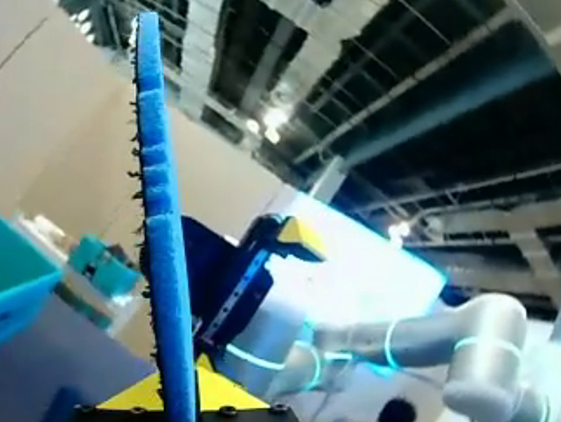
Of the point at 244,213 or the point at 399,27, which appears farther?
the point at 399,27

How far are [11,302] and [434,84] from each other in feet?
17.569

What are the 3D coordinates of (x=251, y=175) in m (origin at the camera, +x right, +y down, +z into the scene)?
(-0.194, -0.244, 2.523)

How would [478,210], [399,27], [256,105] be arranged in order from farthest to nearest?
[256,105]
[478,210]
[399,27]

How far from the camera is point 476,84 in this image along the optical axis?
4.108m

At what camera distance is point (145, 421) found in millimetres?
74

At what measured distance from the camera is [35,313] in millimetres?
604

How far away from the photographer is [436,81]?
181.83 inches

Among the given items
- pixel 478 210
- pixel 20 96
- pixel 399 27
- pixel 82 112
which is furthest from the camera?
pixel 478 210

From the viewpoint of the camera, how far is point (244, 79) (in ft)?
22.434

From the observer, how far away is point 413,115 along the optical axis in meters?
5.236

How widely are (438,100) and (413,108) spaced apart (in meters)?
0.504

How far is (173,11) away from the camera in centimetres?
584.3

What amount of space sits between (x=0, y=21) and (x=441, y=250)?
7880 mm

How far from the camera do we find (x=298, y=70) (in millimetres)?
5615

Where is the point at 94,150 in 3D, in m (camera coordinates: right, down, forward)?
(-1.331, -0.458, 2.420)

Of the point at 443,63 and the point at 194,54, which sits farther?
the point at 194,54

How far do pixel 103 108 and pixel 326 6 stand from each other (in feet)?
10.739

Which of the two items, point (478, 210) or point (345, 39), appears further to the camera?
point (478, 210)

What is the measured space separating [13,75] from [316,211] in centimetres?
214.5

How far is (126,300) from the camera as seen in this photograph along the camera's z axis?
1707 mm

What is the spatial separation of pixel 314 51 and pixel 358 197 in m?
3.453

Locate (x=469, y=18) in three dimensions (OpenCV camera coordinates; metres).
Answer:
(2.415, -2.247, 3.575)
